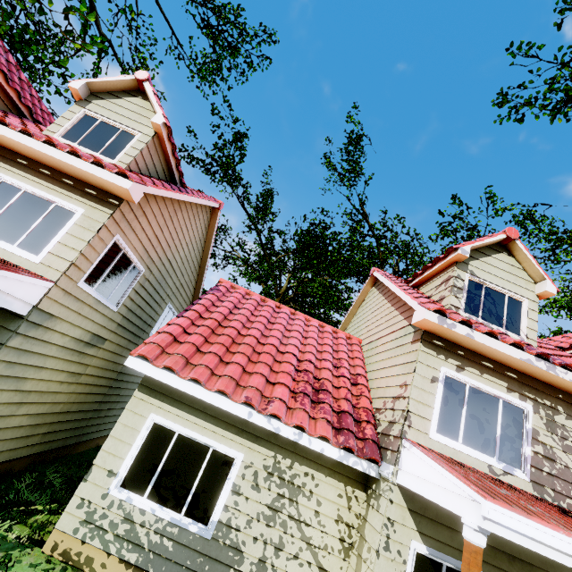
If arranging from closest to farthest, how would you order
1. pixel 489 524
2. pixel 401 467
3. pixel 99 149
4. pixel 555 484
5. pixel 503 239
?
1. pixel 489 524
2. pixel 401 467
3. pixel 555 484
4. pixel 99 149
5. pixel 503 239

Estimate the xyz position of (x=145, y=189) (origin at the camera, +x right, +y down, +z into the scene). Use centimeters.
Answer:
(-313, -213, 635)

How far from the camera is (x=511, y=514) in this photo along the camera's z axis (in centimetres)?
321

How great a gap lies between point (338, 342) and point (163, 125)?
301 inches

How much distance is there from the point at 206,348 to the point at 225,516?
313cm

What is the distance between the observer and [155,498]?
17.0 ft

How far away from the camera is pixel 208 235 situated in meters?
11.9

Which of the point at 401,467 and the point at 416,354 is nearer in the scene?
the point at 401,467

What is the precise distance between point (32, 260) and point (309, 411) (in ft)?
20.3

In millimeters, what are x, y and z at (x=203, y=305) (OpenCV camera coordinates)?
(-2280, 530, 7887)

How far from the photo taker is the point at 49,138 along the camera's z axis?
590cm

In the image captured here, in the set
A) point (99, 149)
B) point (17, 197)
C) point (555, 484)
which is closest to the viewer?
point (555, 484)

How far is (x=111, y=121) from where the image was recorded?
7.00 m

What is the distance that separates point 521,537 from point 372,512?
256 cm

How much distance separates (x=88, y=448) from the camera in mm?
9703

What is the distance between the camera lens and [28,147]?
232 inches

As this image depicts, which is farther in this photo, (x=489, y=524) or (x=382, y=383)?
(x=382, y=383)

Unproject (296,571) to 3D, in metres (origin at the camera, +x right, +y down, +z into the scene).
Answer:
(0.18, 5.04, 5.04)

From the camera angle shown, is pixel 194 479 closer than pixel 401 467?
No

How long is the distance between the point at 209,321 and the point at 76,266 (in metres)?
3.04

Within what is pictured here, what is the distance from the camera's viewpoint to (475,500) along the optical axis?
11.1 feet

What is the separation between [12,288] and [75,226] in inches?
69.6

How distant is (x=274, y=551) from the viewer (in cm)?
511
